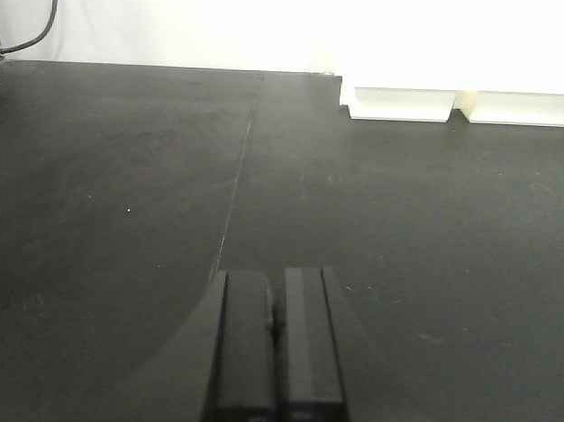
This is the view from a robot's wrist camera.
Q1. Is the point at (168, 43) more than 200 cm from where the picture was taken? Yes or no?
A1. no

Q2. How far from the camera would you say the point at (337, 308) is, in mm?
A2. 94 mm

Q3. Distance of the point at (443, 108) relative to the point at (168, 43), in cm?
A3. 47 cm

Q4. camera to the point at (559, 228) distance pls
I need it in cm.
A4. 41 cm

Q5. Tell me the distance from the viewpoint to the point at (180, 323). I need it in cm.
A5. 30 cm

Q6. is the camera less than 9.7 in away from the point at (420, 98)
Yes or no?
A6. no

